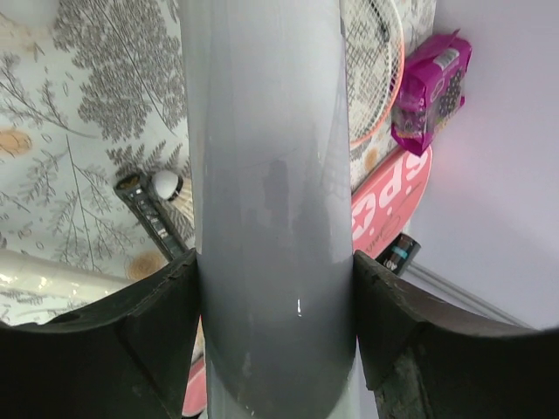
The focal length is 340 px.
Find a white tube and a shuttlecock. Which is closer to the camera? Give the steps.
White tube: at (265, 61), depth ≈ 10.3 cm
Shuttlecock: at (171, 188), depth ≈ 31.7 cm
Depths: 10.3 < 31.7
Closer: white tube
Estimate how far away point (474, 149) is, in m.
0.675
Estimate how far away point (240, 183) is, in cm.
10.7
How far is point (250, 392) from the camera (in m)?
0.114
